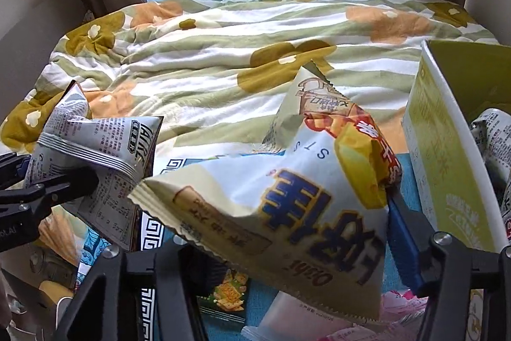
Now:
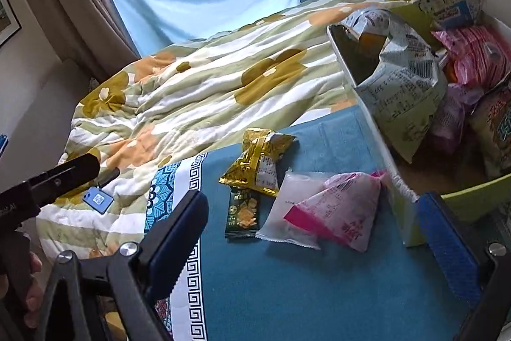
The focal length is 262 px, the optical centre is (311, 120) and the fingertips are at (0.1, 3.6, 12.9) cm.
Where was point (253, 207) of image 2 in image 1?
[242, 284]
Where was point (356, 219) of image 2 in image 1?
out of view
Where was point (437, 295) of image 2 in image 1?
out of view
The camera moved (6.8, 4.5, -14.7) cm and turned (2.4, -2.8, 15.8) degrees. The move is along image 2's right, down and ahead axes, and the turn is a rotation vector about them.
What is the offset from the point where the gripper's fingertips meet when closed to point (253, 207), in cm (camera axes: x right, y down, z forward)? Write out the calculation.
Match in image 1: (242, 284)
Lens distortion: too large to triangulate
Estimated depth ≈ 33.6 cm
Right of the camera ≈ -7.8 cm
Down from the camera ≈ 11.9 cm
From the fingertips = (right, down, depth) - fingertips = (-7.8, 11.9, 33.6) - (0.1, 3.6, 12.9) = (-7.9, 8.3, 20.7) cm
Between the fingers? no
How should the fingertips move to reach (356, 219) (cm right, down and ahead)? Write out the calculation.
Match in image 1: out of view, so can't triangulate
Estimated depth ≈ 25.8 cm
Right of the camera ≈ 4.8 cm
Down from the camera ≈ 10.4 cm
From the fingertips = (right, down, depth) - fingertips = (4.8, 10.4, 25.8) - (0.1, 3.6, 12.9) = (4.7, 6.8, 12.9) cm
Between the fingers? no
